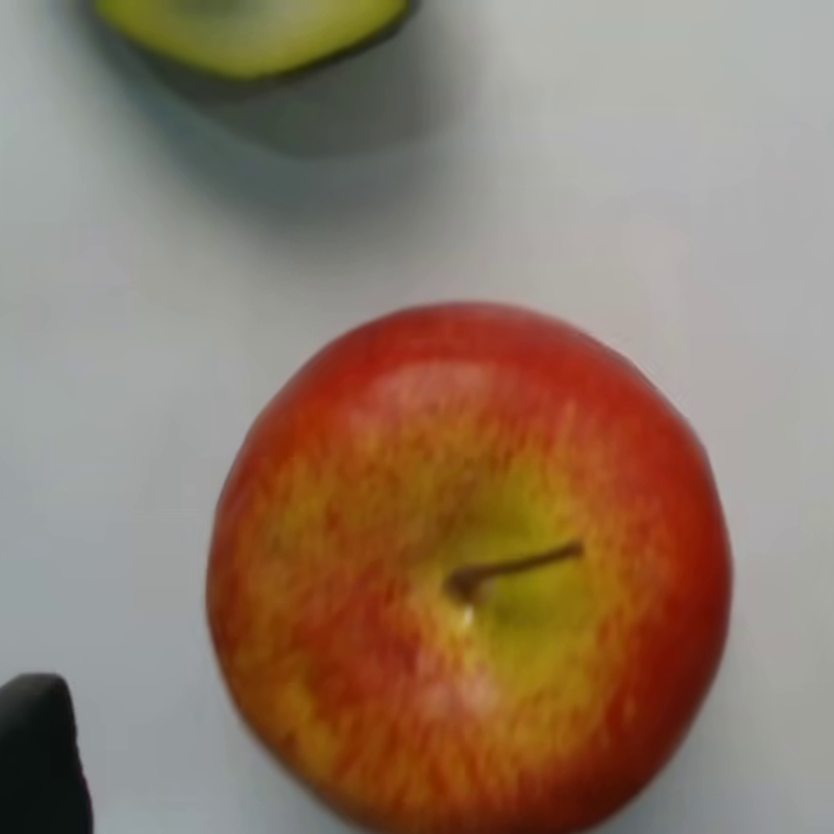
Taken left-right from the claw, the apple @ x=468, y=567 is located 0.4 centimeters left.
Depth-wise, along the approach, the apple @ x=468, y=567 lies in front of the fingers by 2.4 centimeters.
